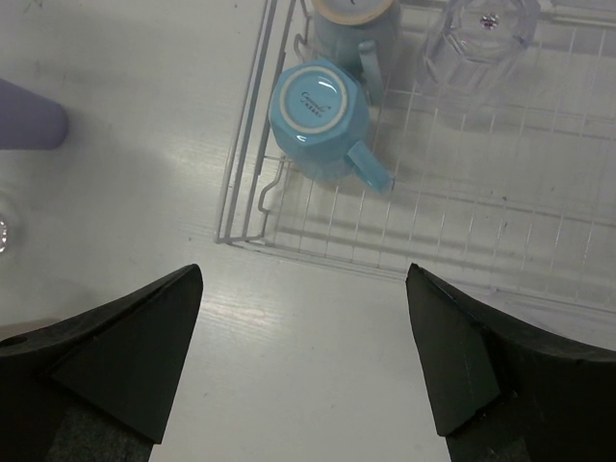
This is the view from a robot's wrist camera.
[INFO] nearest to tool tip (the lavender tumbler vs the white dish rack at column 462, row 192): The white dish rack.
